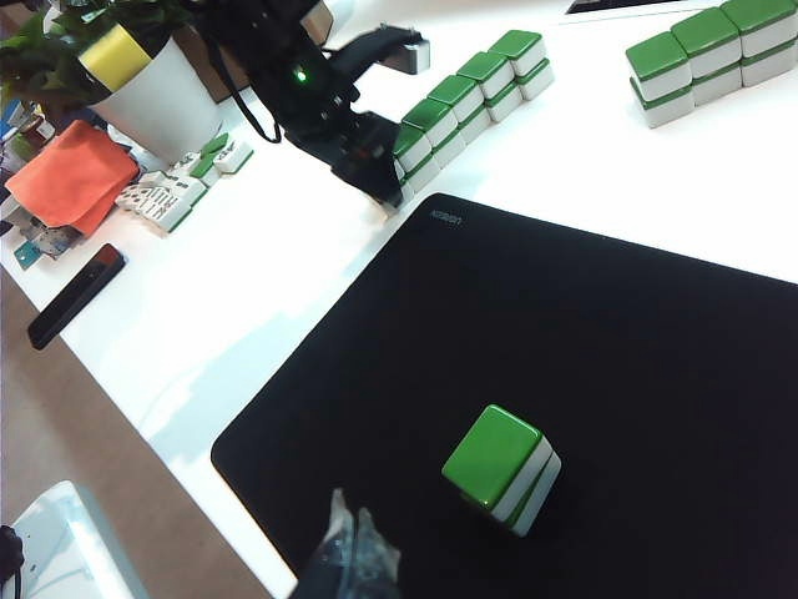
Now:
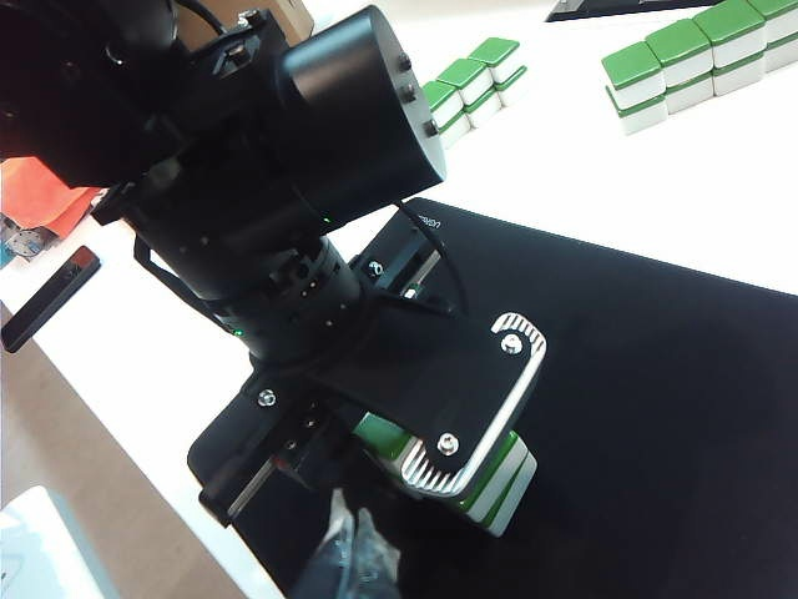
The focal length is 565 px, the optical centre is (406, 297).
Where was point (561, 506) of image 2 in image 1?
[587, 505]
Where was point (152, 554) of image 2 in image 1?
[176, 548]
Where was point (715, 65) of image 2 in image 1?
[743, 55]
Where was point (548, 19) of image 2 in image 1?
[569, 10]
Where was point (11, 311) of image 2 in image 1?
[38, 309]
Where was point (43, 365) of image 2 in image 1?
[69, 362]
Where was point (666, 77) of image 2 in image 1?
[693, 68]
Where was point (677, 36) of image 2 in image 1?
[705, 26]
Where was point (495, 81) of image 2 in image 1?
[517, 74]
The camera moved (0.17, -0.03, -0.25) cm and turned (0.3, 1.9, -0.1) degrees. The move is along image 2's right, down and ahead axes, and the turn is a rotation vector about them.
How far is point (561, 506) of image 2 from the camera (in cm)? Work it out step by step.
In image 1: (587, 505)
Lens distortion: small
Corrected for the turn = (587, 505) rotated by (-0.3, -1.9, 0.1) degrees = (567, 507)
Shift in x = 567 − 561 = 6 px, too small to triangulate
Estimated depth ≈ 28.2 cm
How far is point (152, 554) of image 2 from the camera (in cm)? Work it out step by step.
In image 1: (176, 548)
Lens distortion: small
Corrected for the turn = (176, 548) rotated by (-0.3, -1.9, 0.1) degrees = (153, 555)
Shift in x = 153 − 152 = 1 px, too small to triangulate
Estimated depth ≈ 140.2 cm
